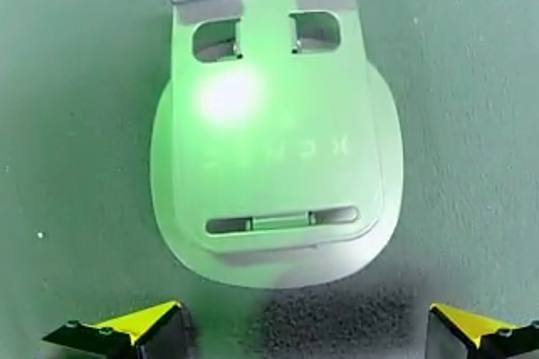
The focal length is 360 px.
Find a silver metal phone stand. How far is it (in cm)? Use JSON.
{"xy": [272, 148], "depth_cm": 9.5}
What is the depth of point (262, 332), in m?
0.111
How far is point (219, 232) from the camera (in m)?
0.095
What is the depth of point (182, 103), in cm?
9.5
